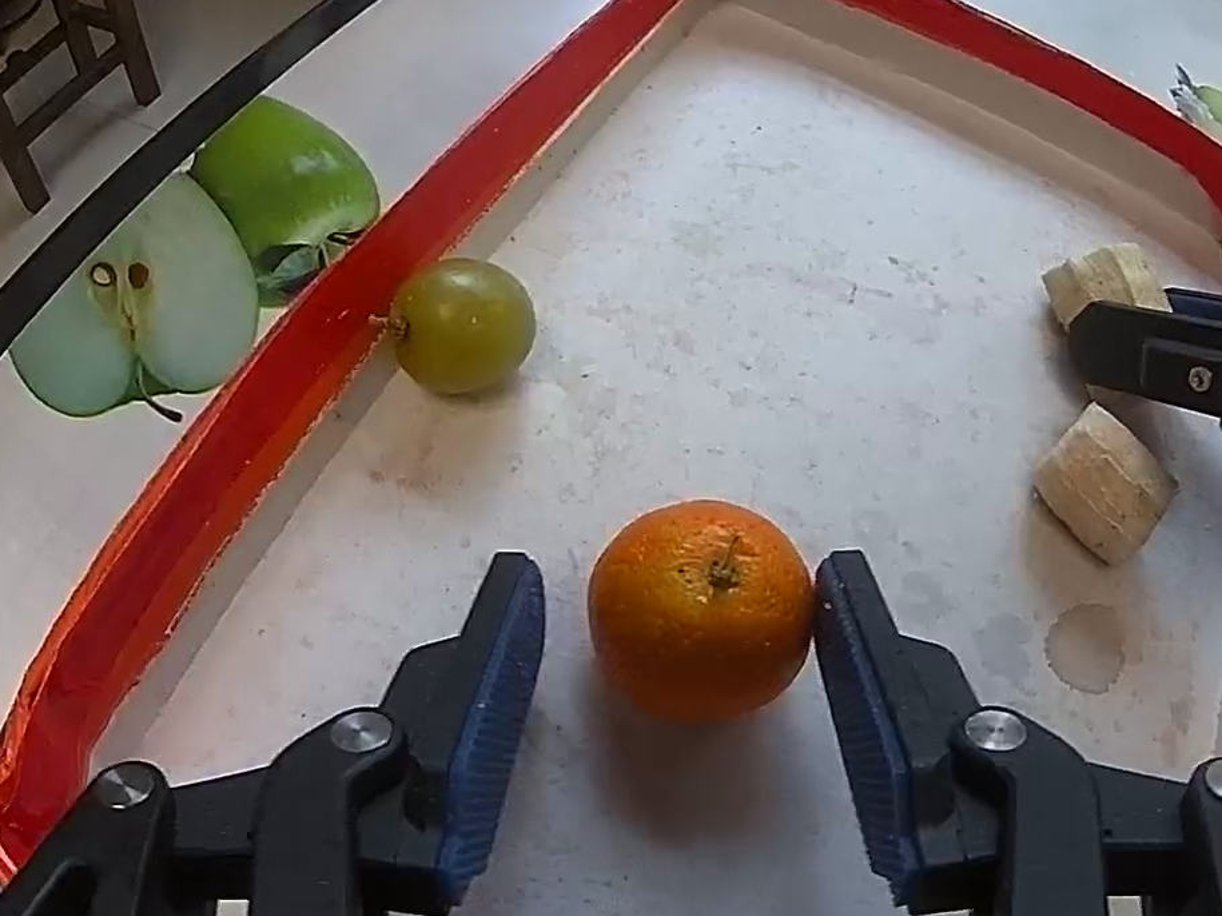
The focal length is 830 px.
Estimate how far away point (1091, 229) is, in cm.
22.3
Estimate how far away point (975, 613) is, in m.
0.149
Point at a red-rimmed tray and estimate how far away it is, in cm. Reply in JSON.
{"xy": [980, 31], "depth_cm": 23.1}
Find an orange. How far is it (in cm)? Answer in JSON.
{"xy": [701, 609], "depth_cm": 11.2}
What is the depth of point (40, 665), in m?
0.089
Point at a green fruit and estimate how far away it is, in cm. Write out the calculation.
Pixel: (465, 329)
Edges: (389, 328), (536, 328)
Apparent size = 536 - 389 = 147 px
Real size: about 2.8 cm
Depth = focal length * real size / apparent size = 830 * 2.8 / 147 = 15.8 cm
